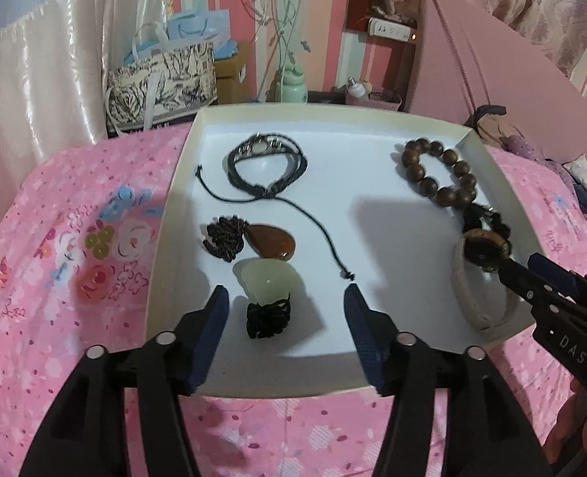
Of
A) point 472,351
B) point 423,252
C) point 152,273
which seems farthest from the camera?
point 423,252

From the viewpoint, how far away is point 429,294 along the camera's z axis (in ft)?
0.539

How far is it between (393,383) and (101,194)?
0.260 metres

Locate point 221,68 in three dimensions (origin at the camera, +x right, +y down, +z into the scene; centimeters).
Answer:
(-16.9, -40.5, 48.7)

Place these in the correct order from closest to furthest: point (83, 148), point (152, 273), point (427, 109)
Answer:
point (152, 273)
point (83, 148)
point (427, 109)

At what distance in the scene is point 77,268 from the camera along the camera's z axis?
5.25 inches

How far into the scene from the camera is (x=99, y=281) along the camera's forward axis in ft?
0.476

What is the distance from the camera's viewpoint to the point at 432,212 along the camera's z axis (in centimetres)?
20.5

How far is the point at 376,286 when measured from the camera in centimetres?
16.6

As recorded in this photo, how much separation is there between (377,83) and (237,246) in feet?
3.038

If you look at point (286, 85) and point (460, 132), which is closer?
point (460, 132)

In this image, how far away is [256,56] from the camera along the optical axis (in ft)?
2.243

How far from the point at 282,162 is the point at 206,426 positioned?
0.215m

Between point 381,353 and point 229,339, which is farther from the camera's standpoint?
point 229,339

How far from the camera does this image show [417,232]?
0.192 m

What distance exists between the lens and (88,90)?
23.4cm

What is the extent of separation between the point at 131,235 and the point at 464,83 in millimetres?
1018

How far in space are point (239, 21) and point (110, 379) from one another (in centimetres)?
89.4

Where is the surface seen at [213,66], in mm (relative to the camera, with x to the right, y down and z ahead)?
(-170, -367, 431)

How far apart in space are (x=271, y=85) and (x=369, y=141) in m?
0.708

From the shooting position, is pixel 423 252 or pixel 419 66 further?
pixel 419 66

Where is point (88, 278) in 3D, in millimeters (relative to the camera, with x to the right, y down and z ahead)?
(-150, 32, 138)

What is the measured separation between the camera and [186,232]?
17.8 cm
